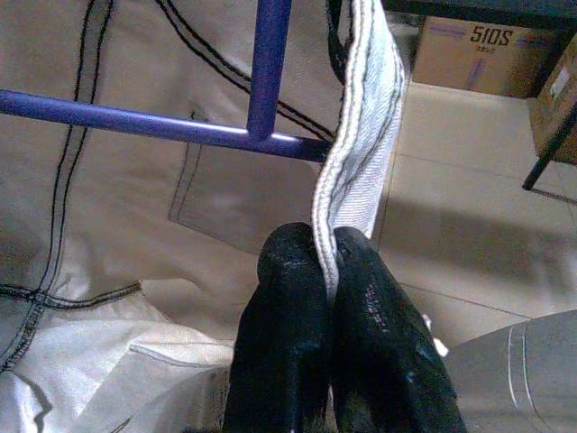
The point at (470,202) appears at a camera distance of 94.9 cm.
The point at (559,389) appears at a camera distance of 26.9 cm.
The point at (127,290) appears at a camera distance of 24.1 cm.
